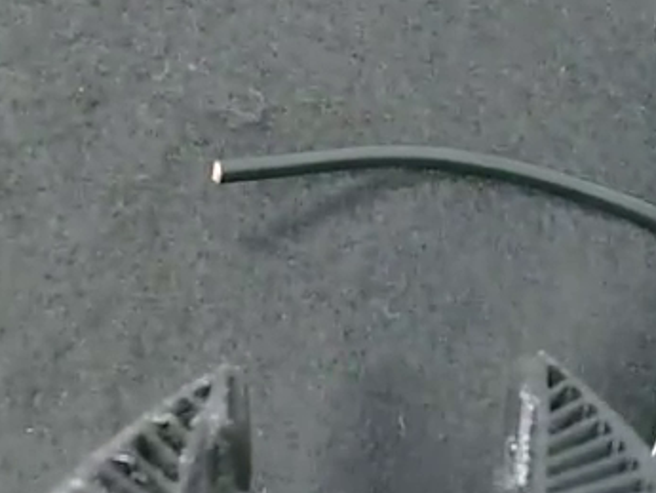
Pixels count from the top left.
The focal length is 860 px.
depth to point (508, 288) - 185 mm
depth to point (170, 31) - 196 mm
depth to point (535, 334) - 182 mm
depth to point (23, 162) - 180 mm
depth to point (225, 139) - 188 mm
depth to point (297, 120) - 192 mm
